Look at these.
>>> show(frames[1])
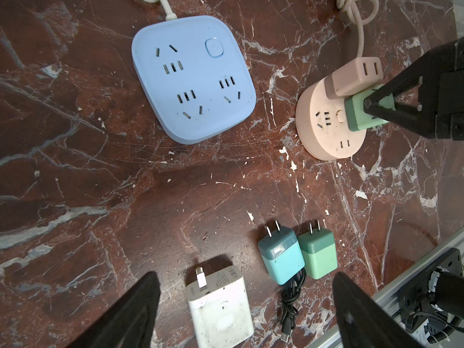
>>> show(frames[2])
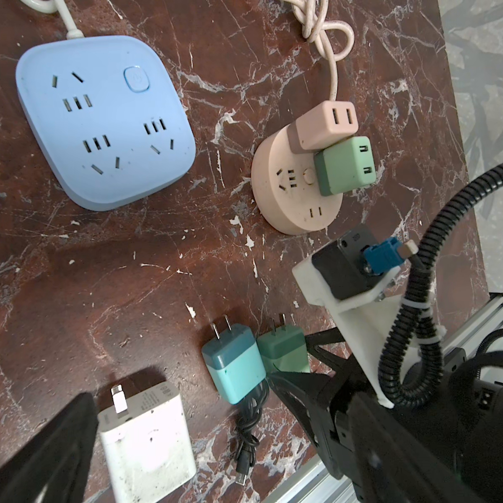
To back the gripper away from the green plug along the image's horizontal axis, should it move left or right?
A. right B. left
B. left

